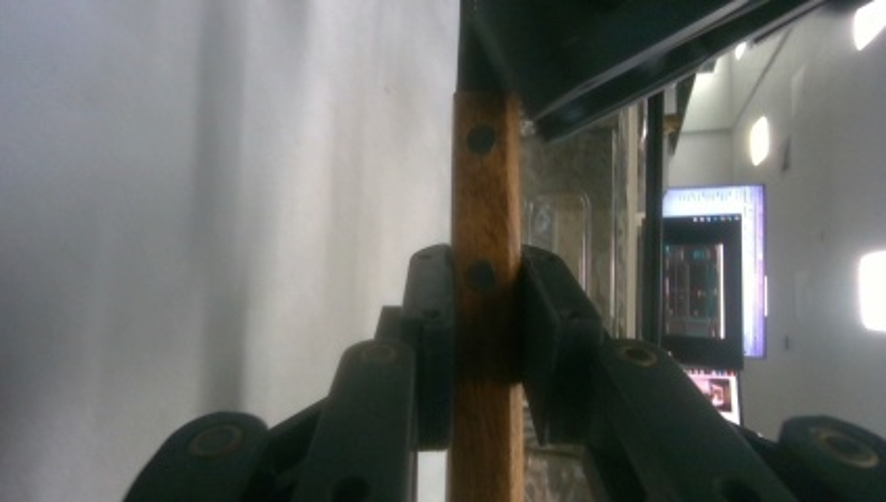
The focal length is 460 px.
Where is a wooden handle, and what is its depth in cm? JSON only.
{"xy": [487, 423], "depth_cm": 7.8}
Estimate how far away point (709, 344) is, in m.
1.63
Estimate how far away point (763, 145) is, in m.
3.22
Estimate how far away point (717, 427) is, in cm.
5.3
